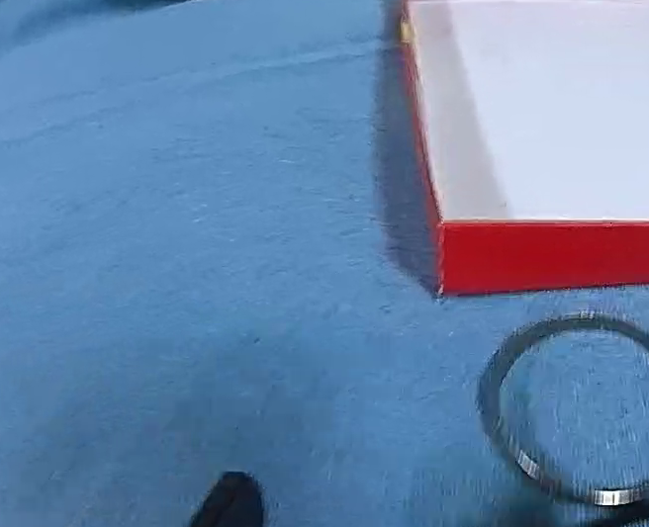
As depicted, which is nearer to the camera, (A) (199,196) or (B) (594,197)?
(B) (594,197)

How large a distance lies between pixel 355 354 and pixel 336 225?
6.0 centimetres

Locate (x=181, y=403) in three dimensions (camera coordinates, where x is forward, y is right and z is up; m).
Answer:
(0.186, -0.047, -0.043)

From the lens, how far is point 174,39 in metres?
0.39

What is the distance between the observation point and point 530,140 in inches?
9.66

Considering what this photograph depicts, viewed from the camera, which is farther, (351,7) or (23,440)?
(351,7)

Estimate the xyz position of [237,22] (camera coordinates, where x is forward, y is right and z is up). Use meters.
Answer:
(0.388, -0.064, 0.162)

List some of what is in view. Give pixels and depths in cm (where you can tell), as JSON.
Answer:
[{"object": "blue cloth table", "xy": [115, 285], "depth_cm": 22.7}, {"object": "thin silver metal bangle", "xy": [585, 408]}]

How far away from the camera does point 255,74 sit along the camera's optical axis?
32.7 cm

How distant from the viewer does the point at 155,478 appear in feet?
0.56

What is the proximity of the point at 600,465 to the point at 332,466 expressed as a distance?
76 millimetres

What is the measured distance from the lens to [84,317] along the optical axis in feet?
0.72

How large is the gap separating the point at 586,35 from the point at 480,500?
0.912 ft

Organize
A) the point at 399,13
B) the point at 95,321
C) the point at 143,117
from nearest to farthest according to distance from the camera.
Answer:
the point at 95,321 → the point at 143,117 → the point at 399,13

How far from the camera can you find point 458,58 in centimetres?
30.4

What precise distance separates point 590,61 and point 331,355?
218 mm

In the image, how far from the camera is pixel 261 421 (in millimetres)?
178

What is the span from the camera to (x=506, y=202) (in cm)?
22.1
